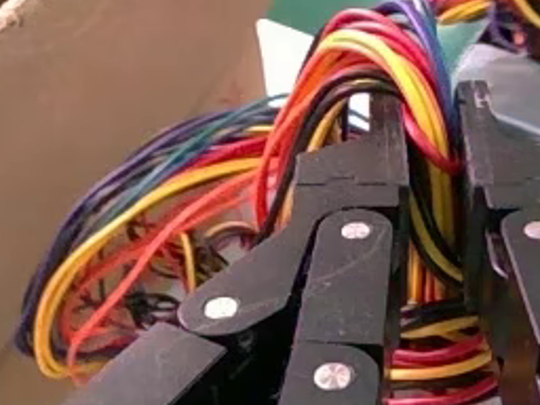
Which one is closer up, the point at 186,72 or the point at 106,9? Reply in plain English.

Going with the point at 106,9.

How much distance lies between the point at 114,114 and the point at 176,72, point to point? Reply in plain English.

Around 4.6 cm, point to point.

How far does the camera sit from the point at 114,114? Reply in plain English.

It's 43.8 cm away.

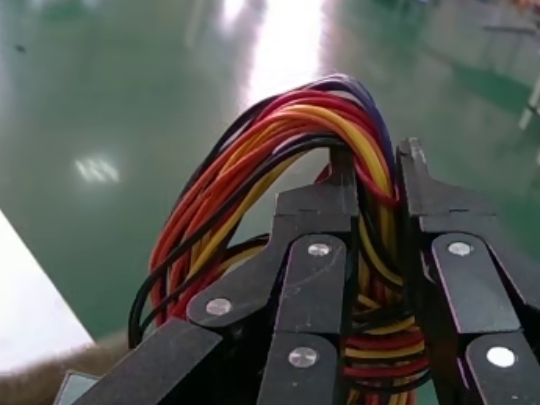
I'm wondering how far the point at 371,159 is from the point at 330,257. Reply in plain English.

Roughly 3.7 cm in a straight line.

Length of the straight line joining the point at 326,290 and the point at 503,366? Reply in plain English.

Best guess: 2.9 cm.

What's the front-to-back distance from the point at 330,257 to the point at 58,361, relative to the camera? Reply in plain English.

It's 44.0 cm deeper.

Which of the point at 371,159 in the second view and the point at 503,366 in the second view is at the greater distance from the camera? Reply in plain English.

The point at 371,159 in the second view is further away.

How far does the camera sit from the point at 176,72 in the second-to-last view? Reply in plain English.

Close to 46.8 cm.

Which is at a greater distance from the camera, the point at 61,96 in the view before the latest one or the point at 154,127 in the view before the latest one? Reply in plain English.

The point at 154,127 in the view before the latest one is the more distant one.

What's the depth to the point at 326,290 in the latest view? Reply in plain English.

The point at 326,290 in the latest view sits about 10.6 cm away.

